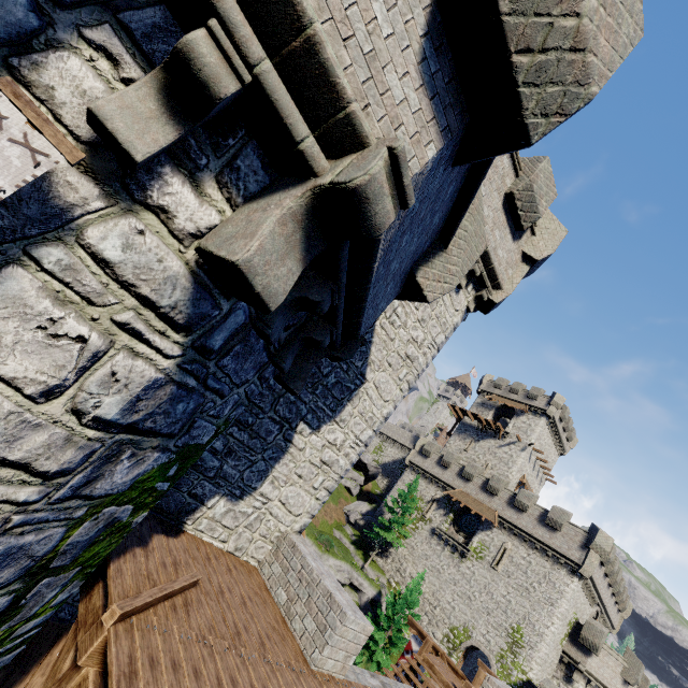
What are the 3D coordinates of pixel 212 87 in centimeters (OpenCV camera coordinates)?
(-75, -146, 196)

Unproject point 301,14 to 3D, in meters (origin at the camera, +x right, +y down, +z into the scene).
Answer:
(-0.25, -1.91, 1.99)

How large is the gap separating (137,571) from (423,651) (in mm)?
12313

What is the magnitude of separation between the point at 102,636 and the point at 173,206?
437 cm

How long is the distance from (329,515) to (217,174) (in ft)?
140

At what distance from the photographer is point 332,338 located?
15.1ft

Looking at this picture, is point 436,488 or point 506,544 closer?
point 506,544

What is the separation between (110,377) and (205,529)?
609 centimetres

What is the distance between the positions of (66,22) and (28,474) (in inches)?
103

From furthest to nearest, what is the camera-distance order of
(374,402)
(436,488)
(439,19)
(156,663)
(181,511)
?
1. (436,488)
2. (374,402)
3. (181,511)
4. (156,663)
5. (439,19)

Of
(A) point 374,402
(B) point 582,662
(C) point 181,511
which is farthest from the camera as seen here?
(B) point 582,662

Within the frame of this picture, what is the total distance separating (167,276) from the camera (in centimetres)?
231

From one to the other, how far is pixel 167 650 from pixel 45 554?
6.72ft

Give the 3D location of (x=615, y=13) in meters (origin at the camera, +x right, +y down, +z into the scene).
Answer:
(2.28, -2.78, 2.89)

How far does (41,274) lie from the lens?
194 cm

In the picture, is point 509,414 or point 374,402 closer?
point 374,402

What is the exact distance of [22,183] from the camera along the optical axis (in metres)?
1.64

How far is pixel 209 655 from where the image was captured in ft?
14.2

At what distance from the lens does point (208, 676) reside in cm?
402

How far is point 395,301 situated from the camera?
9.00 metres

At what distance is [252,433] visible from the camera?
7.29 m

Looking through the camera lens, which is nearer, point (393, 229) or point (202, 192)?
point (202, 192)

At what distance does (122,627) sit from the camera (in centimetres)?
371
